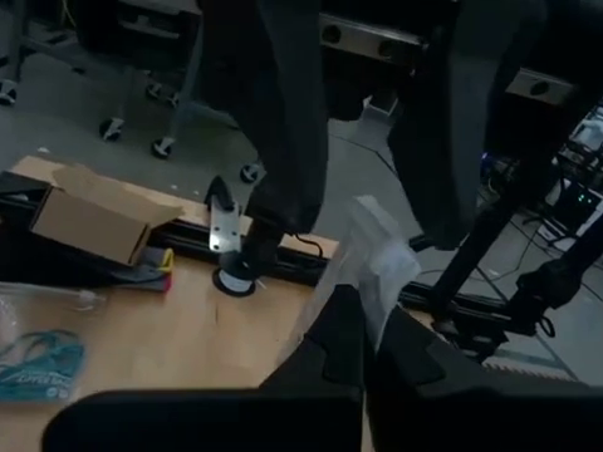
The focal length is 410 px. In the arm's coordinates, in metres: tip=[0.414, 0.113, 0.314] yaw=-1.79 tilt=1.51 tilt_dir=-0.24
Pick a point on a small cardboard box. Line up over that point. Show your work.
Small cardboard box: at (97, 217)
Where the gripper would land: (359, 300)
Error right in the picture ~ -0.197 m
Error up in the picture ~ 0.309 m
Picture right, in the arm's axes = (cos(yaw), sin(yaw)) = (cos(-1.79), sin(-1.79)) = (-0.217, -0.976)
Picture up, in the arm's axes = (-sin(yaw), cos(yaw)) = (0.976, -0.217)
Move = error right * picture right + error up * picture up = -0.197 * (-0.217, -0.976) + 0.309 * (0.976, -0.217) = (0.344, 0.125) m
Goal = tip + move = (0.414, 0.113) + (0.344, 0.125) = (0.758, 0.238) m
Distance to move = sqrt(0.344**2 + 0.125**2) = 0.366 m
Already lined up (within 0.02 m)? 0.366 >= 0.02, so no
